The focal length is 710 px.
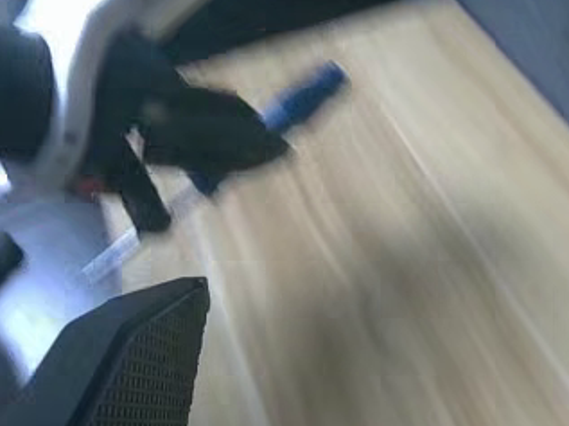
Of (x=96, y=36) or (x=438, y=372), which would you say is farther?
(x=438, y=372)

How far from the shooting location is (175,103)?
28.3cm

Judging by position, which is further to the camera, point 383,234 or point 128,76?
point 383,234

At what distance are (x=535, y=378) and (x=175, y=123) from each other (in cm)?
19.5

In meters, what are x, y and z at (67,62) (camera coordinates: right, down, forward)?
(-0.072, -0.051, 0.249)

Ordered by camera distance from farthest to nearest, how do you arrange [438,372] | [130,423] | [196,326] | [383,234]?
[383,234] > [438,372] > [196,326] > [130,423]

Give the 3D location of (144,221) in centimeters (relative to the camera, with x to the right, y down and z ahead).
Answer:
(-5.5, 0.4, 28.9)

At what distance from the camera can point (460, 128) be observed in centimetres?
43.6

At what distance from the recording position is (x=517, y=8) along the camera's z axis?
0.45 m

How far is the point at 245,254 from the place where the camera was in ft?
1.31

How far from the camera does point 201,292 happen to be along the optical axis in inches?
4.10

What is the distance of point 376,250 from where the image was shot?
382 millimetres

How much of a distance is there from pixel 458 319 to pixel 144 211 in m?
0.16

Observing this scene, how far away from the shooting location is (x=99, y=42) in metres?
0.25

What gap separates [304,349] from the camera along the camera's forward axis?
0.35m

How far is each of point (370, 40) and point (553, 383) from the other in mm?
299

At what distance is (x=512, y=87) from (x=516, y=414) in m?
0.24

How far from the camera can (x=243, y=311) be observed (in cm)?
37.2

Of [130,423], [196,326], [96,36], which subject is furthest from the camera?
[96,36]

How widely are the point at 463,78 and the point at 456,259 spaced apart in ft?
0.52

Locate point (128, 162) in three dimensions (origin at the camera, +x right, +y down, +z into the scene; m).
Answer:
(-0.059, -0.019, 0.279)

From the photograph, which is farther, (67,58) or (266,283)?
(266,283)

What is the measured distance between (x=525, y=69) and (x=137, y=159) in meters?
0.29
